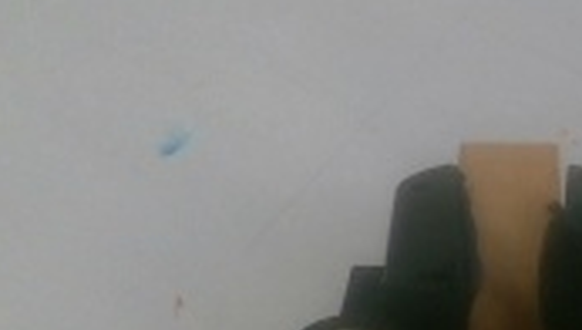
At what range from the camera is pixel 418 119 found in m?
0.260

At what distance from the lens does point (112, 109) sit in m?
0.269

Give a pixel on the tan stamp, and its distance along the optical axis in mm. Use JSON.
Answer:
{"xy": [513, 247], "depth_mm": 92}

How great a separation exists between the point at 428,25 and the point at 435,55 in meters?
0.017

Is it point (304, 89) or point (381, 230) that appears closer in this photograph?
point (381, 230)

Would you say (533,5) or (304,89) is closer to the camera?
(304,89)

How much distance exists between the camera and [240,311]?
218 mm

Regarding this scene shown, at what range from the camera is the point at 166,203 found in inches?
9.57

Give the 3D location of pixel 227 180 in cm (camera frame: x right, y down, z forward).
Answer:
(-1.9, 0.5, 24.8)

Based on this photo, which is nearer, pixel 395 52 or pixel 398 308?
pixel 398 308

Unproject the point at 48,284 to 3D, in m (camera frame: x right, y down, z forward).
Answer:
(-0.068, 0.035, 0.228)

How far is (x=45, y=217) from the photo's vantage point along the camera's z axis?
0.796 feet

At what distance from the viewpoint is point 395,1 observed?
0.983 ft

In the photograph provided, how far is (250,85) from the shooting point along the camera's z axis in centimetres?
27.3

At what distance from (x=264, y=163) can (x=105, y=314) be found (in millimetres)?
68

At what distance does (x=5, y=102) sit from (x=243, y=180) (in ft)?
0.284

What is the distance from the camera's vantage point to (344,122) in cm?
26.1
